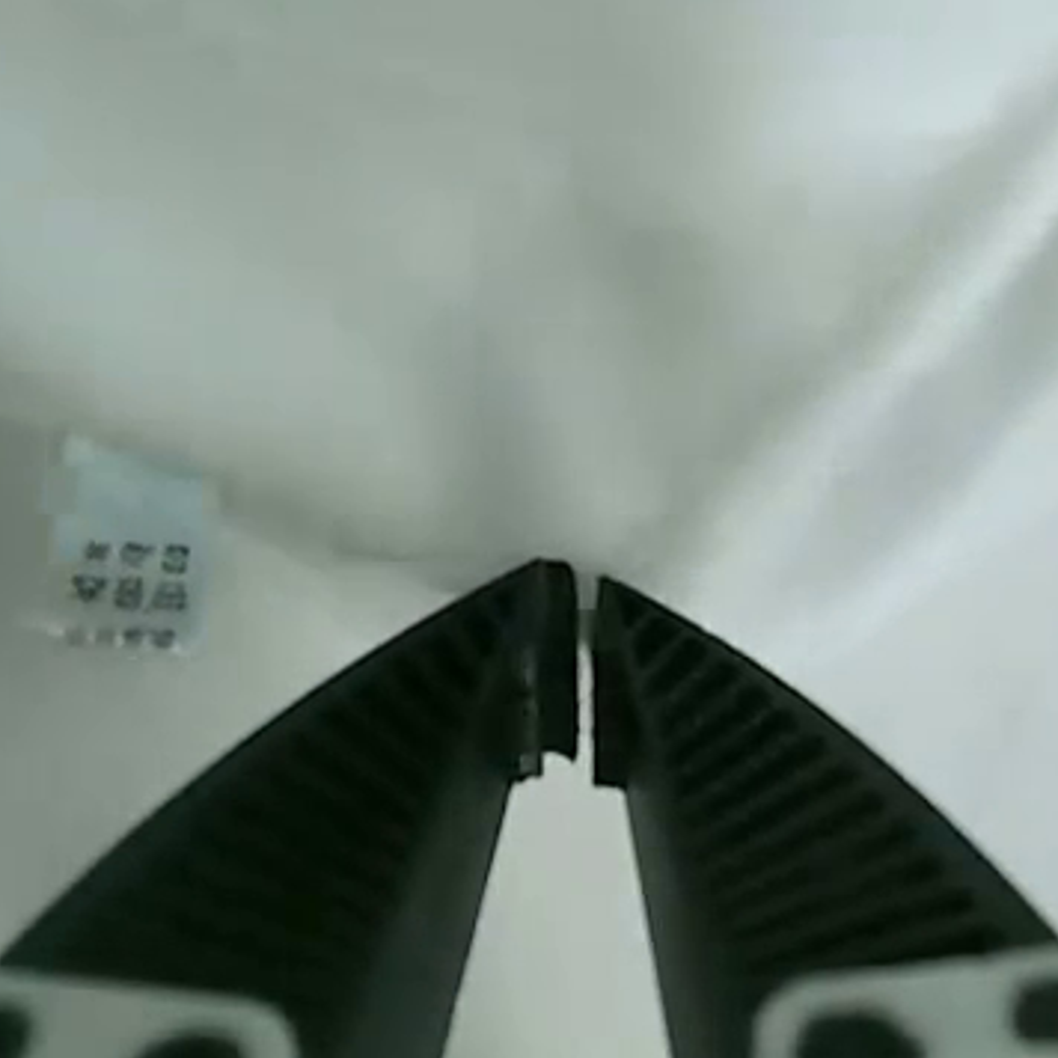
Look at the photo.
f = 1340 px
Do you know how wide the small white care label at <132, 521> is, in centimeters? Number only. 1.9
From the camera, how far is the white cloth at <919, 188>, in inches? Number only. 5.6
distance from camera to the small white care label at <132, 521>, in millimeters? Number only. 160
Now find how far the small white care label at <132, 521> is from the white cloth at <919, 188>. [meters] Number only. 0.099
